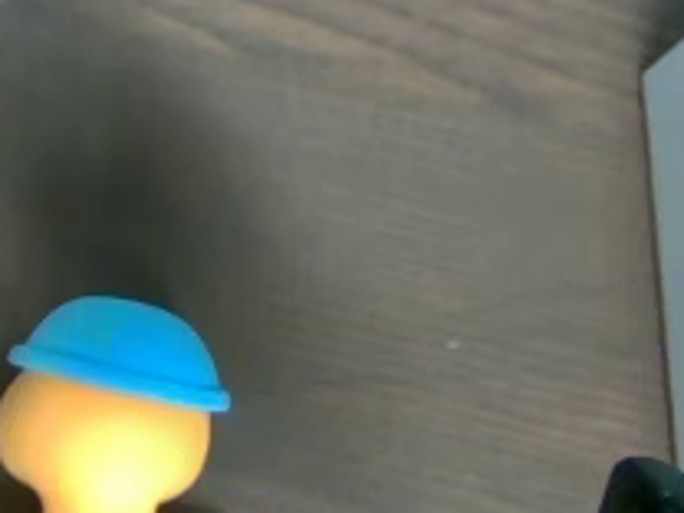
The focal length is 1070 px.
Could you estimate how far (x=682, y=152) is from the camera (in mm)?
365

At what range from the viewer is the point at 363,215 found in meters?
0.338

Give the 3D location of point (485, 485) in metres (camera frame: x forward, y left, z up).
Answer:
(0.321, -0.036, -0.062)

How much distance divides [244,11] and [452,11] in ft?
0.241

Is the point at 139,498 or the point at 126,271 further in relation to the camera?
the point at 126,271

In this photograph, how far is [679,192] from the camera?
0.362 m

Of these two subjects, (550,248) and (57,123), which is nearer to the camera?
(57,123)

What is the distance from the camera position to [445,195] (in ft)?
1.150

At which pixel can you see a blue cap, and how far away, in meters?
[123, 346], 0.249 meters

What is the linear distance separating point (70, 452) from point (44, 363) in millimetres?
21

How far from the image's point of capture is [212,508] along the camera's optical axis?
29.1cm

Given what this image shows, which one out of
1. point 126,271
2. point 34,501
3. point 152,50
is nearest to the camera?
point 34,501

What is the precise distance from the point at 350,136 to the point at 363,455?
0.323 ft

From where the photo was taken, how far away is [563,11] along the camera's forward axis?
0.395m

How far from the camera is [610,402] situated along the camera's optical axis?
13.58 inches

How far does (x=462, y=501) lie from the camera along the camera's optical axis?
318mm

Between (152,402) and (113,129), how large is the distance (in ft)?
0.338

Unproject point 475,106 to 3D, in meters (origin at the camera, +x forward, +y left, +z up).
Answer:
(0.367, -0.041, 0.049)
